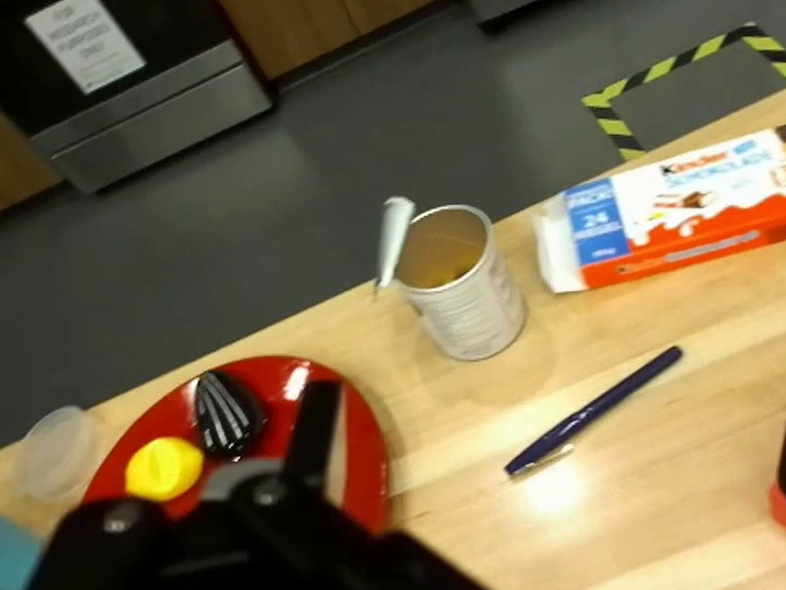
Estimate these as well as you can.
the depth at the wooden table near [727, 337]? Answer: about 54.3 cm
the depth at the carton? Answer: about 56.5 cm
the depth at the dark pen? Answer: about 53.9 cm
the depth at the black utensil? Answer: about 62.0 cm
the depth at the tin can? Answer: about 54.9 cm
the depth at the red plate? Answer: about 58.5 cm
what is distance between the wooden table and the carton near [760, 189] Answer: about 11.0 cm
